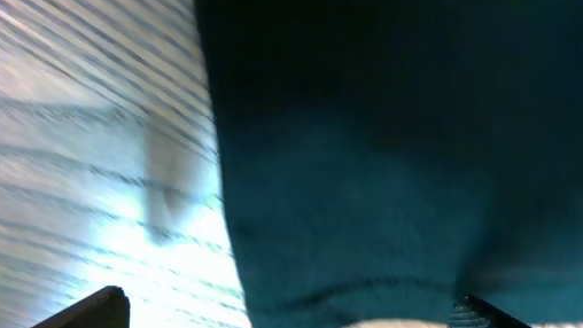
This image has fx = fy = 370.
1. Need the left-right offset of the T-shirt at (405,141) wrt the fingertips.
1.1 in to the right.
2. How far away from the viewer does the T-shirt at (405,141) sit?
~3.4 in.
